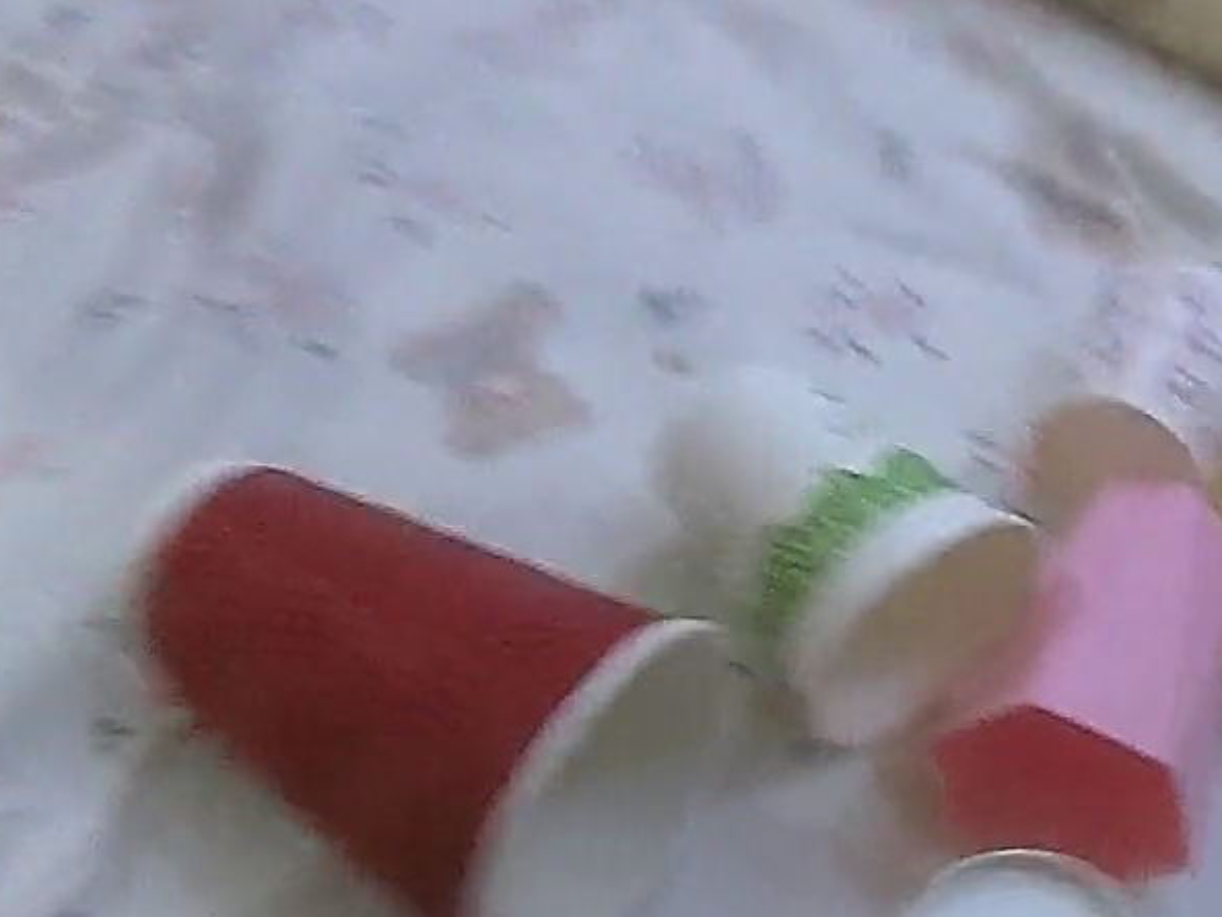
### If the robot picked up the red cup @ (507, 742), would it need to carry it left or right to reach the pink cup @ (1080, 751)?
right

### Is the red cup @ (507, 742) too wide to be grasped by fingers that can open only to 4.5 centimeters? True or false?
true

